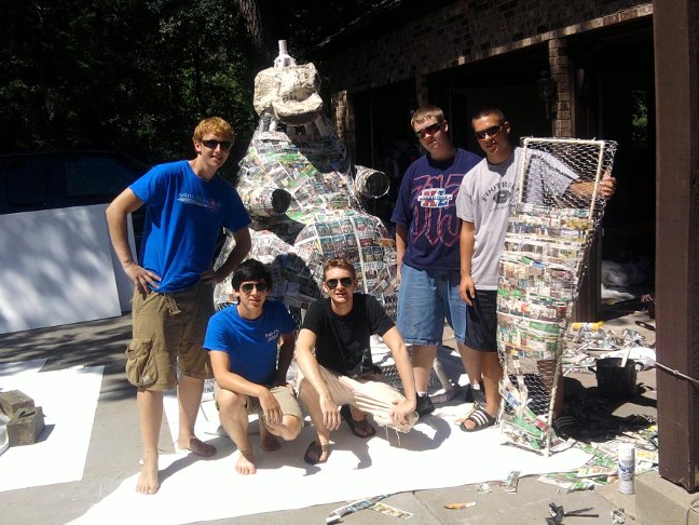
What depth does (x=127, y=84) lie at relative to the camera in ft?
42.3

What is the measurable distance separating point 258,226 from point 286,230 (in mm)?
201

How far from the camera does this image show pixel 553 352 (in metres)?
3.59

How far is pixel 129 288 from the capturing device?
7.73m

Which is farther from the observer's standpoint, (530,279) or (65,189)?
(65,189)

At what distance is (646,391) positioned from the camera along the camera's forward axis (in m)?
4.48

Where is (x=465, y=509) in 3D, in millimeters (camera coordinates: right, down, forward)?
(496, 1054, 3207)

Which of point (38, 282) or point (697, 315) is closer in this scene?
point (697, 315)

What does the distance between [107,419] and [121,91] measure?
9222mm

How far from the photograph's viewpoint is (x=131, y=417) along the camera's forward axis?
4.55 meters

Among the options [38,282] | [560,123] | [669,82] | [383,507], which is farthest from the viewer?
[38,282]

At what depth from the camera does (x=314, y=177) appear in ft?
15.2

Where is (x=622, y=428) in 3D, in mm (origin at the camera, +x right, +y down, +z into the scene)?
(1423, 862, 3913)

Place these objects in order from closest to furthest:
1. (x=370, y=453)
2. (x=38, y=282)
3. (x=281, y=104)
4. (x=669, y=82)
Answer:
(x=669, y=82), (x=370, y=453), (x=281, y=104), (x=38, y=282)

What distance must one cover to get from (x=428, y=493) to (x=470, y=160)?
1768 mm

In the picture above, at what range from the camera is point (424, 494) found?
11.0 ft

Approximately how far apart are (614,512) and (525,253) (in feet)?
3.97

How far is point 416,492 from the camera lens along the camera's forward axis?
11.1 ft

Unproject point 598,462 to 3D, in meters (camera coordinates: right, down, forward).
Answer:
(1.17, 0.94, 3.54)

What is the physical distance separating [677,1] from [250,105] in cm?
1238

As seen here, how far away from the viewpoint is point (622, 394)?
4347mm

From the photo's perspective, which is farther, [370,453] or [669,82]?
[370,453]

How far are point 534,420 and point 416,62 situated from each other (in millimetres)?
5186
